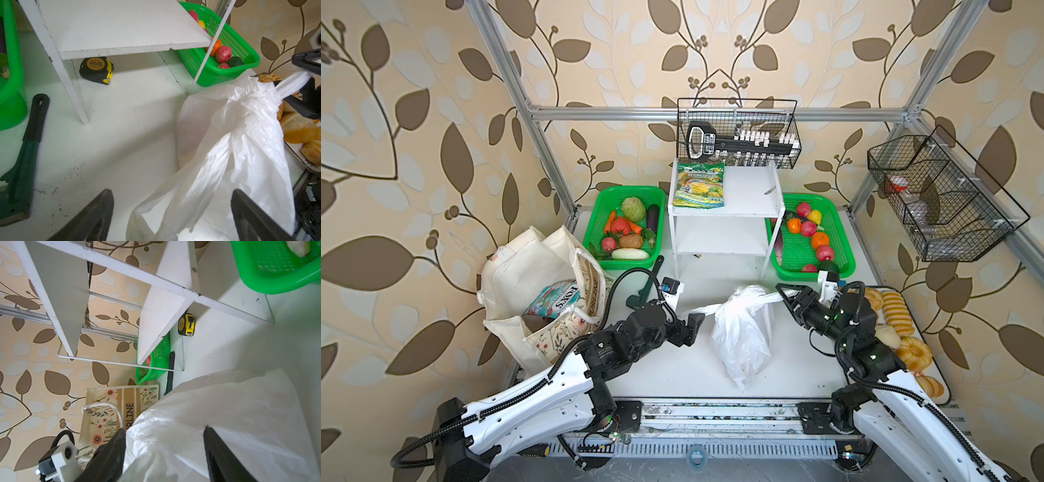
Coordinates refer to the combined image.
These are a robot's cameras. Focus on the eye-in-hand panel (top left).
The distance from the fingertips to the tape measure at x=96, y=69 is 35.1 cm.
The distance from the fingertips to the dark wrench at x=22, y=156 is 28.3 cm.
